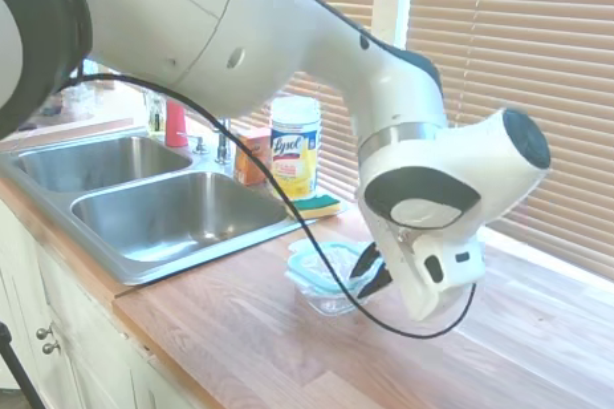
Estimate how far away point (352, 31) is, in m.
0.467
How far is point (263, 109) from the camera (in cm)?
37.6
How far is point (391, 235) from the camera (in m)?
0.663
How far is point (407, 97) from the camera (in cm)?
50.0
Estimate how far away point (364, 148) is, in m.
0.508
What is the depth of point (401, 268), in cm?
65.7
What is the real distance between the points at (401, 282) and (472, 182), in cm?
20.4
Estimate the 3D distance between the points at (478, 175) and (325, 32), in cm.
18.6
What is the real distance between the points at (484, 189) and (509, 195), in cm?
2.7
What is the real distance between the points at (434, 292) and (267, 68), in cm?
35.6
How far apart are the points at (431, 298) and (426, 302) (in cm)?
1.4
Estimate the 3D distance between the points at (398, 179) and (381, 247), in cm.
22.5
